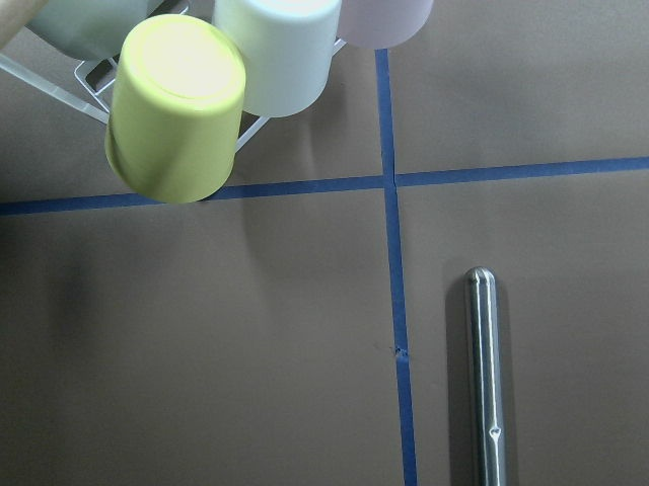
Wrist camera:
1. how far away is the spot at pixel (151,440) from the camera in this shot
Approximately 36.8 cm.
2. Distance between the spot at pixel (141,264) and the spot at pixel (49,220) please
Approximately 8.2 cm.
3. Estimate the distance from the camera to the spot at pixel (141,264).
Approximately 37.0 cm.
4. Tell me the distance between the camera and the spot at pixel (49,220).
Approximately 37.2 cm.
